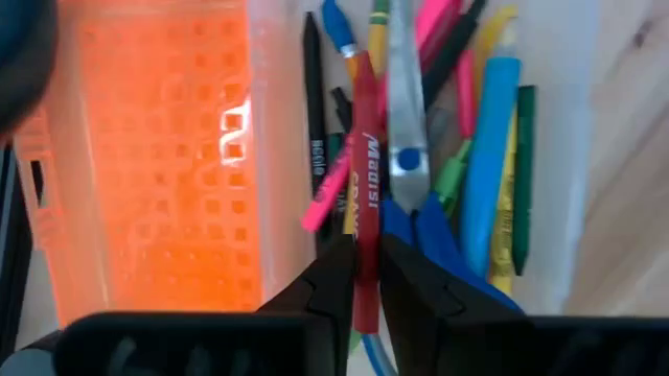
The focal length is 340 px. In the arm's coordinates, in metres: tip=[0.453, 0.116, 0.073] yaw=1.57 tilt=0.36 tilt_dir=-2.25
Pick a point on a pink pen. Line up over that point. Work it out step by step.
Pink pen: pixel (333, 188)
Spot straight below the gripper: (384, 226)
Error right in the image ≈ -0.024 m
Error up in the image ≈ 0.015 m
Image right, in the arm's axes = (cos(yaw), sin(yaw)) = (cos(1.57), sin(1.57)) = (0.001, 1.000)
Image up, in the arm's axes = (-sin(yaw), cos(yaw)) = (-1.000, 0.001)
Move = error right × image right + error up × image up = -0.024 × (0.001, 1.000) + 0.015 × (-1.000, 0.001) = (-0.015, -0.024) m
Target = tip + move = (0.453, 0.116) + (-0.015, -0.024) = (0.438, 0.092) m
Distance to move = √((-0.015)² + (-0.024)²) = 0.028 m
Lined up to begin with (within 0.02 m)? 0.028 ≥ 0.02, so no
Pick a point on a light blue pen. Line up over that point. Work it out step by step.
Light blue pen: pixel (485, 156)
Spot straight below the gripper: (384, 226)
Error right in the image ≈ 0.039 m
Error up in the image ≈ 0.030 m
Image right, in the arm's axes = (cos(yaw), sin(yaw)) = (cos(1.57), sin(1.57)) = (0.001, 1.000)
Image up, in the arm's axes = (-sin(yaw), cos(yaw)) = (-1.000, 0.001)
Move = error right × image right + error up × image up = 0.039 × (0.001, 1.000) + 0.030 × (-1.000, 0.001) = (-0.030, 0.039) m
Target = tip + move = (0.453, 0.116) + (-0.030, 0.039) = (0.423, 0.155) m
Distance to move = √((-0.030)² + 0.039²) = 0.049 m
Lined up to begin with (within 0.02 m)? 0.049 ≥ 0.02, so no
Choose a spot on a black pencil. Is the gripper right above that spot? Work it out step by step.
Black pencil: pixel (314, 104)
Spot straight below the gripper: (384, 226)
Error right in the image ≈ -0.036 m
Error up in the image ≈ 0.054 m
Image right, in the arm's axes = (cos(yaw), sin(yaw)) = (cos(1.57), sin(1.57)) = (0.001, 1.000)
Image up, in the arm's axes = (-sin(yaw), cos(yaw)) = (-1.000, 0.001)
Move = error right × image right + error up × image up = -0.036 × (0.001, 1.000) + 0.054 × (-1.000, 0.001) = (-0.054, -0.036) m
Target = tip + move = (0.453, 0.116) + (-0.054, -0.036) = (0.399, 0.080) m
Distance to move = √((-0.054)² + (-0.036)²) = 0.065 m
Lined up (within 0.02 m)? 0.065 ≥ 0.02, so no
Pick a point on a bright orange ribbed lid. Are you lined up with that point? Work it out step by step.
Bright orange ribbed lid: pixel (167, 156)
Spot straight below the gripper: (384, 226)
Error right in the image ≈ -0.140 m
Error up in the image ≈ 0.030 m
Image right, in the arm's axes = (cos(yaw), sin(yaw)) = (cos(1.57), sin(1.57)) = (0.001, 1.000)
Image up, in the arm's axes = (-sin(yaw), cos(yaw)) = (-1.000, 0.001)
Move = error right × image right + error up × image up = -0.140 × (0.001, 1.000) + 0.030 × (-1.000, 0.001) = (-0.030, -0.140) m
Target = tip + move = (0.453, 0.116) + (-0.030, -0.140) = (0.423, -0.024) m
Distance to move = √((-0.030)² + (-0.140)²) = 0.143 m
Lined up (within 0.02 m)? 0.143 ≥ 0.02, so no
